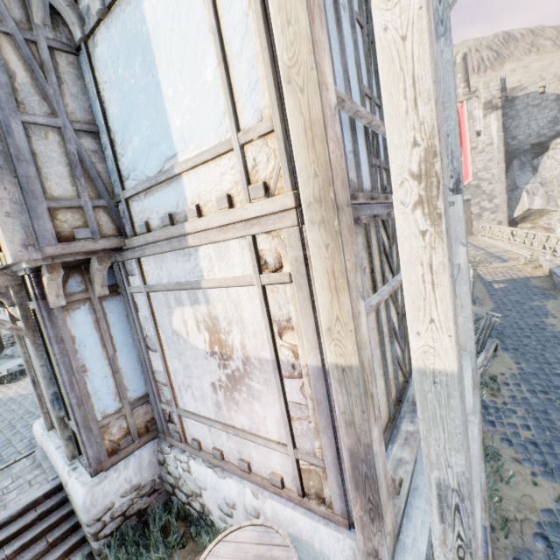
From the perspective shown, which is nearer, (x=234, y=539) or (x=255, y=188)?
(x=255, y=188)

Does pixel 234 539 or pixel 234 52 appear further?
pixel 234 539

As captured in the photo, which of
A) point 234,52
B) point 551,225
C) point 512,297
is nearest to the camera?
point 234,52

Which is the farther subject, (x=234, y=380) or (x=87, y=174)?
(x=87, y=174)

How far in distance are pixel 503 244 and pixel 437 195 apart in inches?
1004

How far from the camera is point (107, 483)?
150 inches

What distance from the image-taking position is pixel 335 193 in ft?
5.98

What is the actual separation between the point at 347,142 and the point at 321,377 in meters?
2.50

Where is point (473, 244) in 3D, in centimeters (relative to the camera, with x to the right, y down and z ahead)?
(1667, -305, 2408)

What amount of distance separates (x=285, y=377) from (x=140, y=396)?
2917mm

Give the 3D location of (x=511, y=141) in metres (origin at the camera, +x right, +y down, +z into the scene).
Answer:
(24.59, -14.74, 29.75)

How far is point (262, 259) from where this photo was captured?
253 centimetres

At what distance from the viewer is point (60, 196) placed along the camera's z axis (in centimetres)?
322

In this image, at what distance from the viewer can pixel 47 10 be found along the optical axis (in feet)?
10.2

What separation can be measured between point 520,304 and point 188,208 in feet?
46.2

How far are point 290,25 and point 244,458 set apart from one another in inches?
162

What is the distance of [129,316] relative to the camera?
412cm

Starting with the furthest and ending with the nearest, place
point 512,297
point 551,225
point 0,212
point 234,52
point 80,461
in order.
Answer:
point 551,225
point 512,297
point 80,461
point 0,212
point 234,52

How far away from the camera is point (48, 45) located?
3.17 meters

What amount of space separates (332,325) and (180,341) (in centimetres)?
230

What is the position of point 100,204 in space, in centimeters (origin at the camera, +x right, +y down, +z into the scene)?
(-225, -95, 350)

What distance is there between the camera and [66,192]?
326 cm

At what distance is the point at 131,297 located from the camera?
13.0 ft
